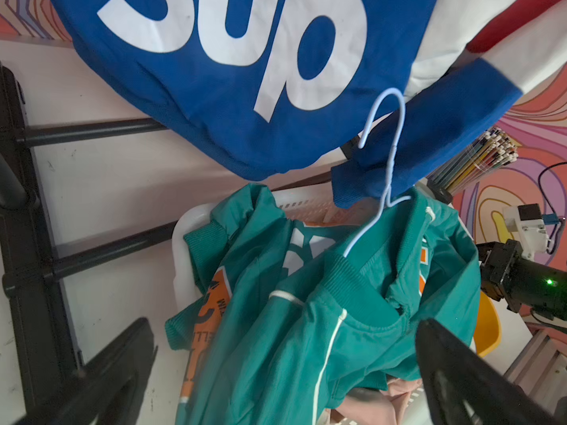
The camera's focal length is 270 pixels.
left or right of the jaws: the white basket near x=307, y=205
right
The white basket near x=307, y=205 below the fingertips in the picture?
no
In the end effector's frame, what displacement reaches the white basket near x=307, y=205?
3.7 cm to the right, 10.3 cm down and 25.0 cm forward
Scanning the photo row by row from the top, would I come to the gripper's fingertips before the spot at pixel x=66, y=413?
yes
